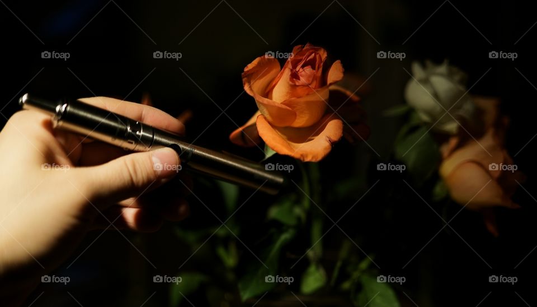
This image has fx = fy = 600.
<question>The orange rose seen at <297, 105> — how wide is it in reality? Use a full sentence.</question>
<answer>The real-world width of the orange rose seen at <297, 105> is close to 7.3cm.</answer>
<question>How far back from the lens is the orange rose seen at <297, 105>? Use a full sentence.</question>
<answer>The image puts the orange rose seen at <297, 105> at a depth of 33.6cm.</answer>
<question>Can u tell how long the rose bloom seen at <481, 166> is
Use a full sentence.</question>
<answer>The object referred to as the rose bloom seen at <481, 166> is roughly 8.9cm long.</answer>
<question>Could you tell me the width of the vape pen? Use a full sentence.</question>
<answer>In reality, the vape pen is 1.2cm wide.</answer>
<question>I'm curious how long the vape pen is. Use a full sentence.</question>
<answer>The object referred to as the vape pen is roughly 15.3cm long.</answer>
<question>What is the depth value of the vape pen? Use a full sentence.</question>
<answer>The distance from the camera to the vape pen is 33.4cm.</answer>
